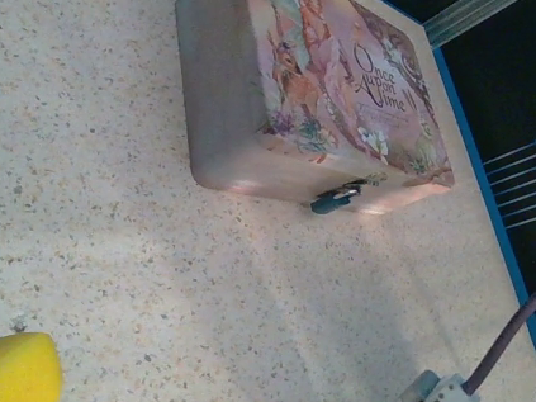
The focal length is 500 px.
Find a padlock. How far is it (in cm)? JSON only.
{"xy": [333, 201], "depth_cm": 40.6}
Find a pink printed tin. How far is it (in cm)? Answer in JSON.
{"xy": [318, 85], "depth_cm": 35.9}
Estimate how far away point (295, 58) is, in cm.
35.1
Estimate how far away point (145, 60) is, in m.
0.365
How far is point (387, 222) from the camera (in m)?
0.520
